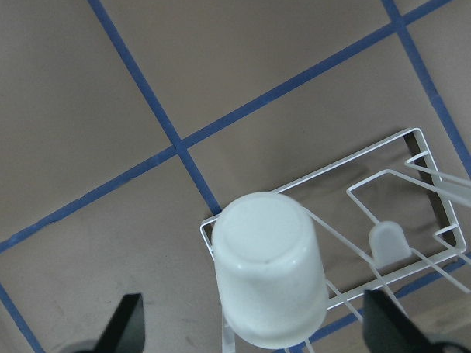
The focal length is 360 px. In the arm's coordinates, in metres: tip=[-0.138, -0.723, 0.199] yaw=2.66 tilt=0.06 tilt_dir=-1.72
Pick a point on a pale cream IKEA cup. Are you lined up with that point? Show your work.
Pale cream IKEA cup: at (270, 274)
Going straight down, the gripper lands at: (247, 271)
Gap right in the picture ~ 0.013 m
Gap up in the picture ~ 0.000 m
Picture right, in the arm's axes = (cos(yaw), sin(yaw)) = (cos(2.66), sin(2.66)) = (-0.886, 0.463)
Picture up, in the arm's axes = (-sin(yaw), cos(yaw)) = (-0.463, -0.886)
Move = gap right * picture right + gap up * picture up = 0.013 * (-0.886, 0.463) + 0.000 * (-0.463, -0.886) = (-0.012, 0.006) m
Target = tip + move = (-0.138, -0.723) + (-0.012, 0.006) = (-0.150, -0.717) m
Length of the move = sqrt((-0.012)**2 + 0.006**2) = 0.013 m
Lined up (within 0.02 m)? 0.013 < 0.02, so yes
